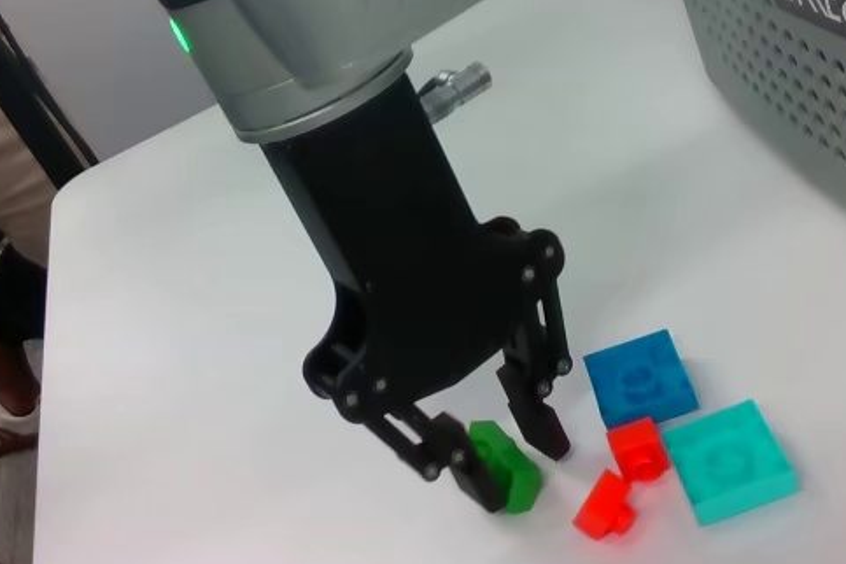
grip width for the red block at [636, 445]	1.5cm
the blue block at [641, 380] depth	36.6cm
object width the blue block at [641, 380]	3.1cm
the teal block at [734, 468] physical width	3.1cm
